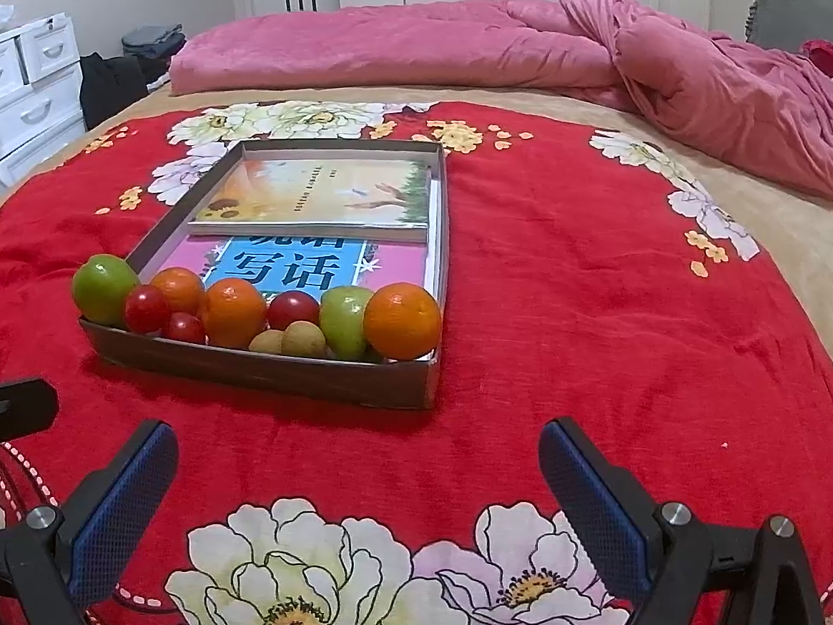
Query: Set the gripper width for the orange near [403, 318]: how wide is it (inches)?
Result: 1.4
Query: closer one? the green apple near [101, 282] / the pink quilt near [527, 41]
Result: green apple
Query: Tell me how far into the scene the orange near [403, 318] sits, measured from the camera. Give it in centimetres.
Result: 19.9
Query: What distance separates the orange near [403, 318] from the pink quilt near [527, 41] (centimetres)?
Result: 73.1
